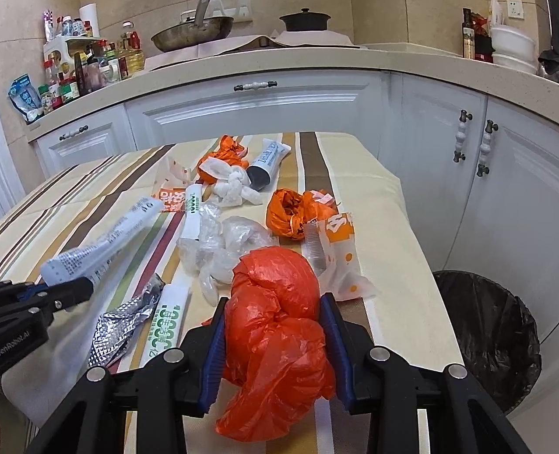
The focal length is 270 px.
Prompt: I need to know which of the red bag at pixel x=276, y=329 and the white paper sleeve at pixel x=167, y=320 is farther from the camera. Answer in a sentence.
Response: Of the two, the red bag at pixel x=276, y=329 and the white paper sleeve at pixel x=167, y=320, the farther is the white paper sleeve.

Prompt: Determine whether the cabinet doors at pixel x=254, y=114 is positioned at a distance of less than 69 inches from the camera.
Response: yes

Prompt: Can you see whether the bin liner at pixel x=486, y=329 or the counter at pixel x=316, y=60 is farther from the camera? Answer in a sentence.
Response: Looking at the bin liner at pixel x=486, y=329 and the counter at pixel x=316, y=60, the one further back is the counter.

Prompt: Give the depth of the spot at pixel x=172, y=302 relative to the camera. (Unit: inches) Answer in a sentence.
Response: The spot at pixel x=172, y=302 appears at a camera distance of 6.4 inches.

